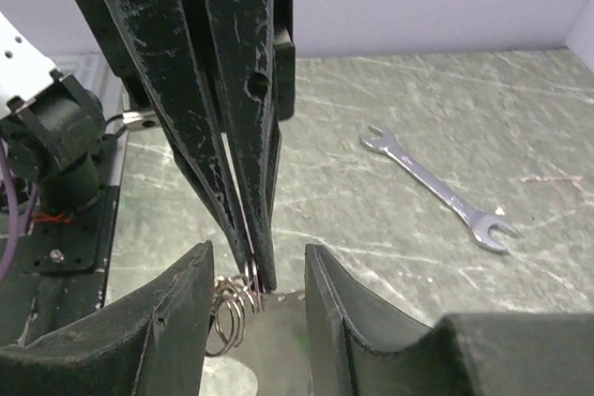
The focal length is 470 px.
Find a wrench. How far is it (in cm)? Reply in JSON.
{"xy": [482, 221], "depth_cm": 51.6}
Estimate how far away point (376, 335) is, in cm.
7.2
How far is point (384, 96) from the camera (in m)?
0.668
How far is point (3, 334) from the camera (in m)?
0.414
